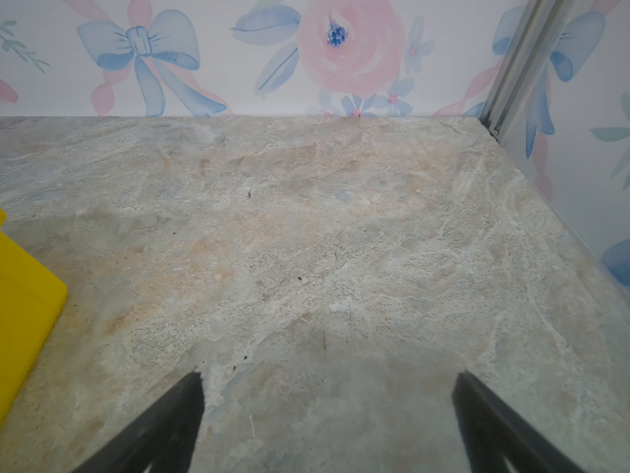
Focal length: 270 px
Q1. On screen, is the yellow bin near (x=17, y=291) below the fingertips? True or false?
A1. false

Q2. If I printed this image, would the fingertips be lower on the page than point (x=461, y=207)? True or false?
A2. true

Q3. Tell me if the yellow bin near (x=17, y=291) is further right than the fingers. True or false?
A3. false

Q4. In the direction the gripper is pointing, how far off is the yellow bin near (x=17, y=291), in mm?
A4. 66

